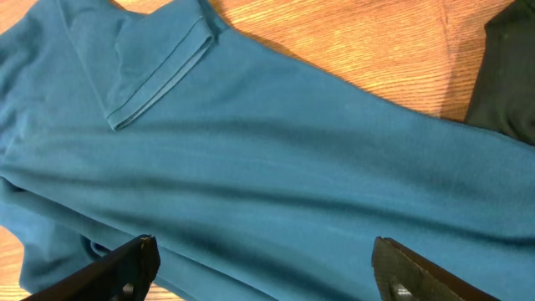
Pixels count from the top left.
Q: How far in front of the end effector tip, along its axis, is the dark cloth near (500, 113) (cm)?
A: 12.8 cm
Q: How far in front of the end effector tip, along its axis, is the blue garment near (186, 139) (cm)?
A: 20.3 cm
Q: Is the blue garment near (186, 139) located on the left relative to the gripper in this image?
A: Yes
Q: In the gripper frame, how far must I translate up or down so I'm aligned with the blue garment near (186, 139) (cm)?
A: Down 4.2 cm
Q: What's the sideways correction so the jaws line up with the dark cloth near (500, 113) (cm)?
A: Right 17.9 cm
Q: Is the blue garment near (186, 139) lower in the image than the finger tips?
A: No
